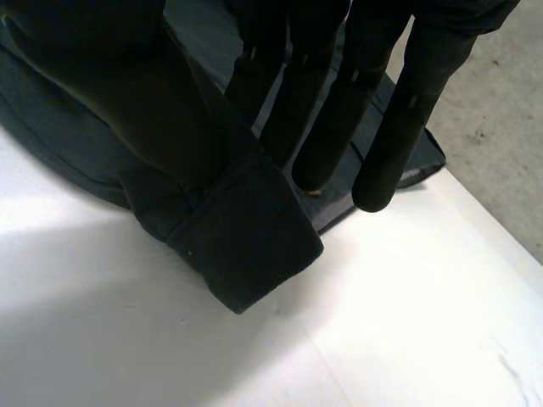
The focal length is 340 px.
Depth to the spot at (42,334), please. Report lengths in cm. roughly 10.3 cm
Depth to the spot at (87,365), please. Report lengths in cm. roughly 10.4 cm
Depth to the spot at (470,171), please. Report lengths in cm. roughly 58.3 cm
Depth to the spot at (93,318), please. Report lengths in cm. roughly 11.3 cm
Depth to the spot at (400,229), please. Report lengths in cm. roughly 28.8 cm
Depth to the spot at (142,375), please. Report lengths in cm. roughly 10.9 cm
